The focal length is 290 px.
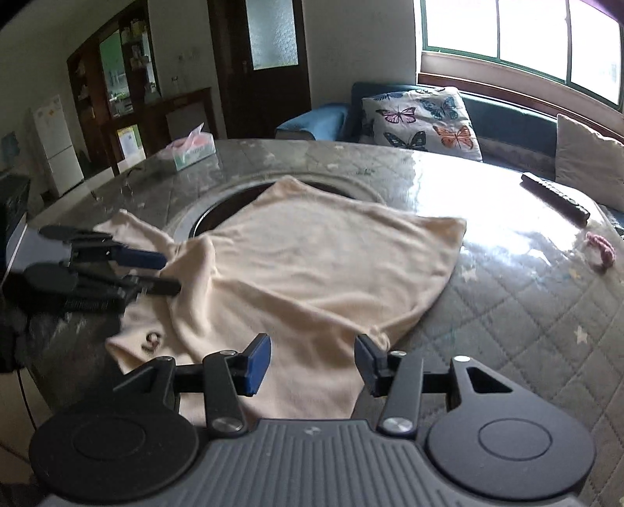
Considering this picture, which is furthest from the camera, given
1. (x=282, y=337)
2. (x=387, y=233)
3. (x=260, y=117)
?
(x=260, y=117)

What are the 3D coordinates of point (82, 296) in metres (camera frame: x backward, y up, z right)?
(-0.163, -0.019, -0.167)

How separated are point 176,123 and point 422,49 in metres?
2.382

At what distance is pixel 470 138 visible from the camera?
1.275m

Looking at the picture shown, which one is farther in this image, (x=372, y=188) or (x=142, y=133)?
(x=142, y=133)

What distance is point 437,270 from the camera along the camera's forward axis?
10.39 inches

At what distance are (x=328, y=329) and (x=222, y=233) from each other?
0.674ft

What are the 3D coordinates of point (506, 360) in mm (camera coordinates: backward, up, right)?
(-189, -73, 158)

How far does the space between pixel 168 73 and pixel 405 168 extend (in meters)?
2.791

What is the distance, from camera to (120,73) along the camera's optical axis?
299.8cm

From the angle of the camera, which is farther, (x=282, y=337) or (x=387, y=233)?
(x=387, y=233)

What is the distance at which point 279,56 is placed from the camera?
202.8cm

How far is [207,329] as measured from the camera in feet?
0.758

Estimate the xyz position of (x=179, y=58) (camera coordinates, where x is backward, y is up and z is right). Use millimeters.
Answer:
(-1933, 1956, -1219)

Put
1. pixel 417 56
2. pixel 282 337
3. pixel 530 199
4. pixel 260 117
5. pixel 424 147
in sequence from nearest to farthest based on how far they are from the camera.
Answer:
pixel 282 337, pixel 530 199, pixel 424 147, pixel 417 56, pixel 260 117

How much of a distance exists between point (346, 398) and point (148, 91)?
10.652 feet

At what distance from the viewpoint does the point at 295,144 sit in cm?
62.8

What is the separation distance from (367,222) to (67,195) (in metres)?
4.423

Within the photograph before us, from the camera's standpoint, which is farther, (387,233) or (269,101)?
(269,101)

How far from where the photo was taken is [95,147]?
3.328m

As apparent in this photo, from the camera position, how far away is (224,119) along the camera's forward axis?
2233 mm

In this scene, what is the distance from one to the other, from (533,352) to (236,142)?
2.458 ft

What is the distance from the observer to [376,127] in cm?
139.2
